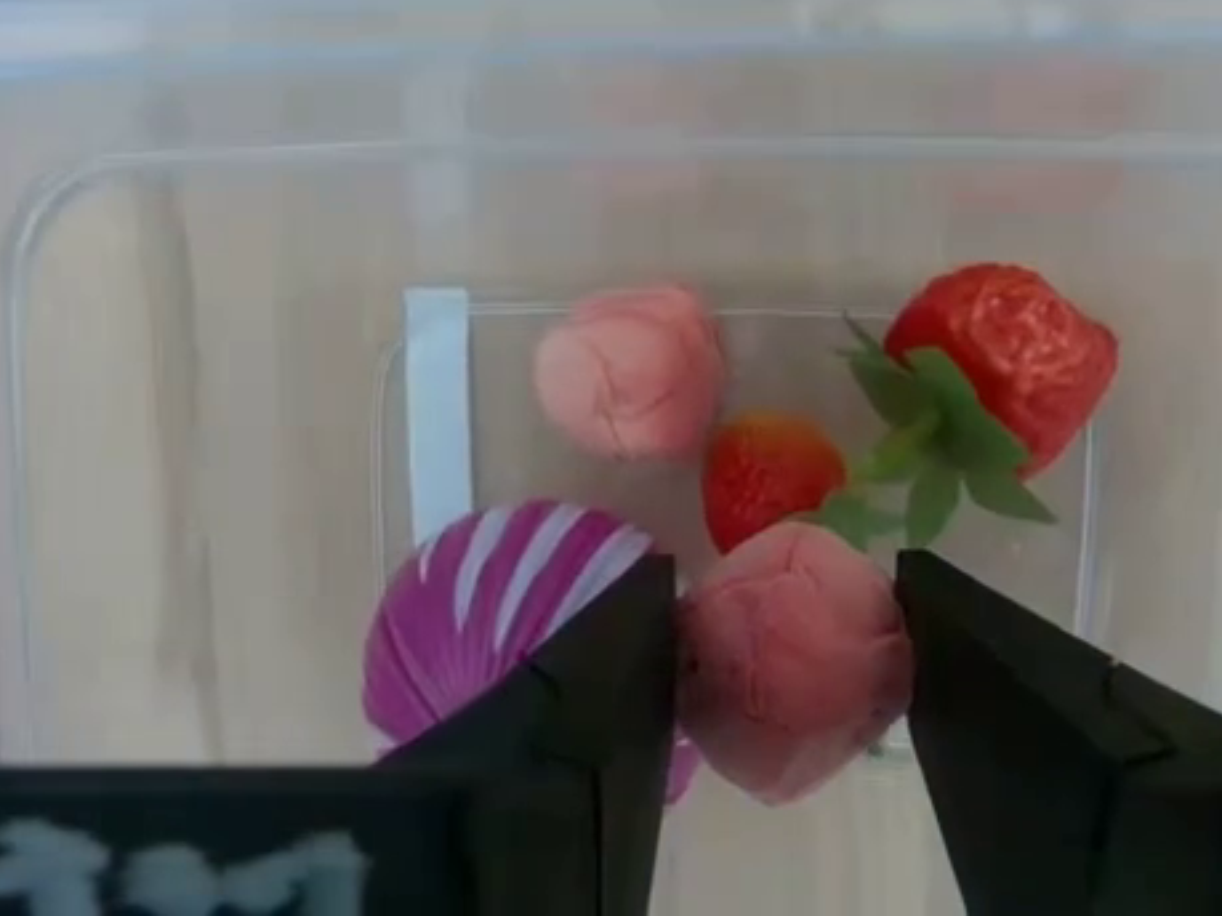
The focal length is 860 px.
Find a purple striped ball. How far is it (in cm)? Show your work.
Location: (472, 627)
Endpoints: (363, 697), (585, 506)
Size in pixels = √((585 − 363)² + (697 − 506)²) = 293 px
Physical size ≈ 4.2 cm
Distance from the camera = focal length × physical size ÷ size in pixels = 860 × 4.2 ÷ 293 = 12.3 cm
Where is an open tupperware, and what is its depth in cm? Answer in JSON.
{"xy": [89, 254], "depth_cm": 16.5}
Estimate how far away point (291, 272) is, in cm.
16.0
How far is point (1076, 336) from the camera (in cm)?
11.7
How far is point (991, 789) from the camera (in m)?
0.076
